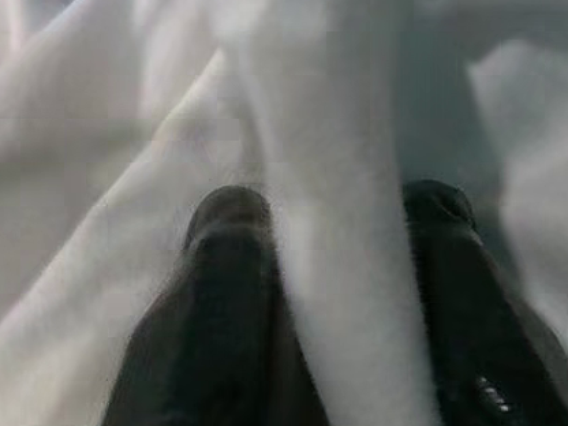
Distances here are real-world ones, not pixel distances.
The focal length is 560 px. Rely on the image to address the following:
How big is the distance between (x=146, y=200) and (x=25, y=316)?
2.6 centimetres

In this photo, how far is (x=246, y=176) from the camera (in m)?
0.096

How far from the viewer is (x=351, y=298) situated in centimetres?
6.2

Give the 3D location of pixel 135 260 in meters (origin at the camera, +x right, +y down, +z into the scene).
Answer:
(-0.024, 0.008, 0.091)

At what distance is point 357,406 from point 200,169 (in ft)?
0.172

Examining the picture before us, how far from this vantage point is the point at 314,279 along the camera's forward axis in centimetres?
6.3

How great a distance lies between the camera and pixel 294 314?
2.51 inches

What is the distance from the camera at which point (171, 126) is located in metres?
0.101

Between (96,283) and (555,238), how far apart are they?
0.242 feet

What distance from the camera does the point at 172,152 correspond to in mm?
99

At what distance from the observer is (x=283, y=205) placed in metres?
0.065

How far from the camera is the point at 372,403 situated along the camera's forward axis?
0.196 ft

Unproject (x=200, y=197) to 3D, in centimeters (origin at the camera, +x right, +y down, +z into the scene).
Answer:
(-1.5, -0.3, 9.6)

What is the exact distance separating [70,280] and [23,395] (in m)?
0.017

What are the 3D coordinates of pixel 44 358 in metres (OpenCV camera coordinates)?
(-0.034, 0.021, 0.080)

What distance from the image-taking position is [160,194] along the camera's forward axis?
97 millimetres
